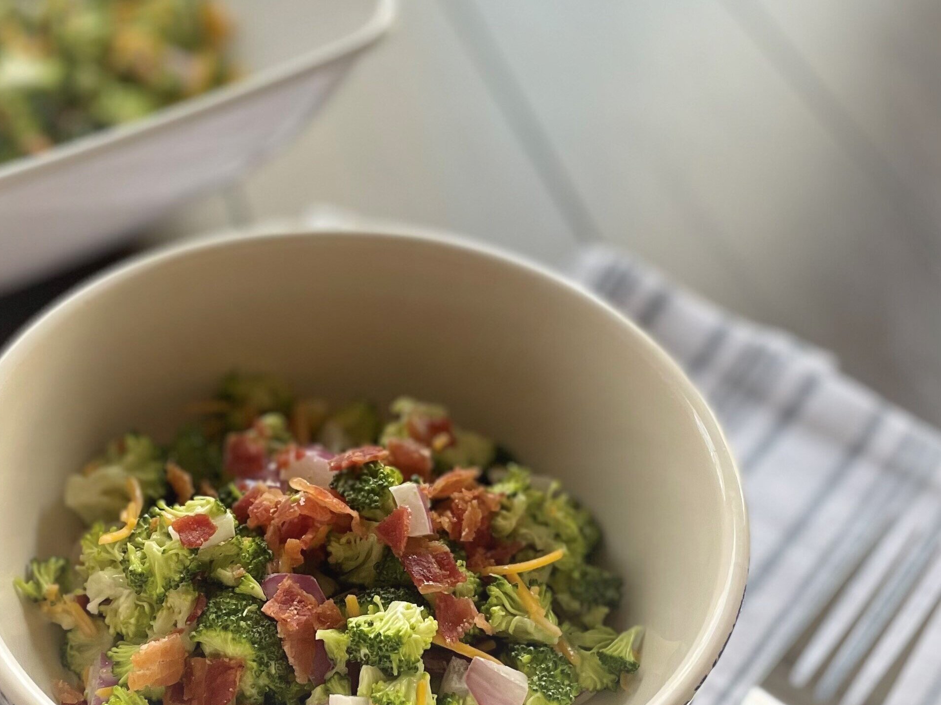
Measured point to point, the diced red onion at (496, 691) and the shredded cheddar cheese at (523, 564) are 0.029 m apart.
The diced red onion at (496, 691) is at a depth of 0.321 m.
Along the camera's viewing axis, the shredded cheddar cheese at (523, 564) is 0.336 m out.
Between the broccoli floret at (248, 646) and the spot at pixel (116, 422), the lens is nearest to the broccoli floret at (248, 646).
